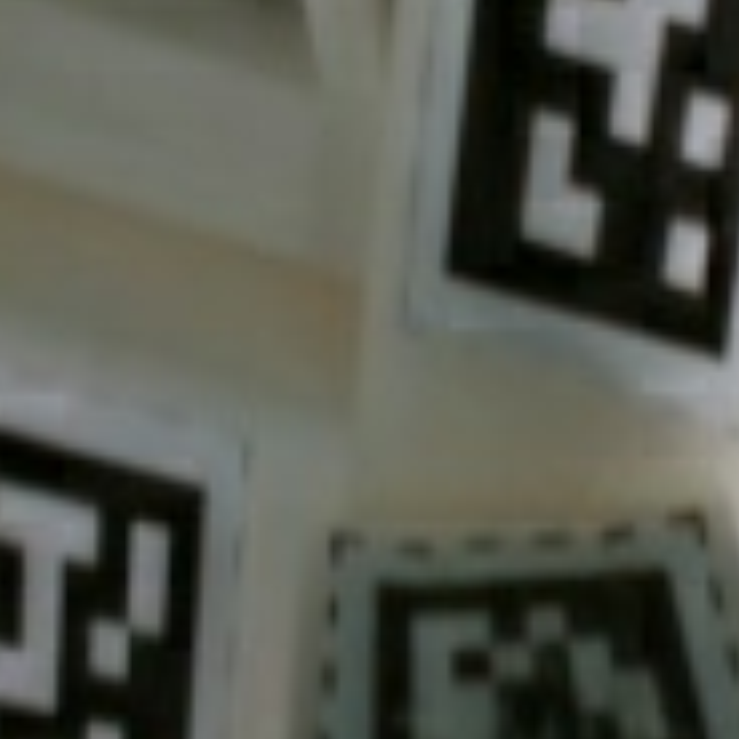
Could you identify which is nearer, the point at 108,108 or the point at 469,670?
the point at 469,670

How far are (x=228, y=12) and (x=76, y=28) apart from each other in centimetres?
1.1

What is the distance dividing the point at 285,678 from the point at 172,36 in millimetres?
27

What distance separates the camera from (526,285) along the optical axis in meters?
0.09

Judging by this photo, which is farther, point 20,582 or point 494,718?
point 20,582

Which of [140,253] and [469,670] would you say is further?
[140,253]

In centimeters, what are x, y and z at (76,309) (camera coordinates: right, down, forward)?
(-2.0, -0.2, 9.0)

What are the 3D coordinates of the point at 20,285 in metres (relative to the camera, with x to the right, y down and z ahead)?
(-0.024, -0.003, 0.091)

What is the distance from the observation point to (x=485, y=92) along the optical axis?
8.3 centimetres

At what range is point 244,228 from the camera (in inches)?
3.66

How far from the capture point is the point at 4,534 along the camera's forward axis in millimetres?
93

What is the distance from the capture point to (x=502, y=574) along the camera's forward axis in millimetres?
87

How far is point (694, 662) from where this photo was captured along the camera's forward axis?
71 millimetres

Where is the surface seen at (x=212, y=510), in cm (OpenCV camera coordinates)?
(-1.1, 0.6, 9.1)

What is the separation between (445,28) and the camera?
0.08m

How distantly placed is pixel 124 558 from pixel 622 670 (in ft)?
0.13

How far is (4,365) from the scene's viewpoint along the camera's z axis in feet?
0.29

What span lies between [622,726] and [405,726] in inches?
0.47

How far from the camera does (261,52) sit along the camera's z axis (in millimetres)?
91

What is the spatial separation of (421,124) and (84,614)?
0.03 meters
